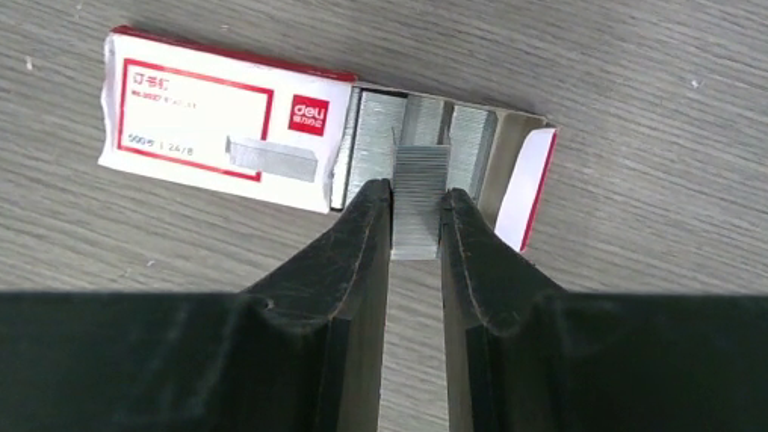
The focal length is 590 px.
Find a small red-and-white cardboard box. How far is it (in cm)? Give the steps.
Location: (239, 123)
Endpoints: (102, 94), (541, 186)
Size in pixels = √((541 - 102)² + (186 - 94)²) = 449 px
Actual size ≈ 12.3 cm
Depth = focal length × actual size / size in pixels = 590 × 12.3 / 449 = 16.2 cm
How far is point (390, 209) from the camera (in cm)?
13.6
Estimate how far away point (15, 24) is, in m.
0.17
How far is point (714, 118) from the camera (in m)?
0.17
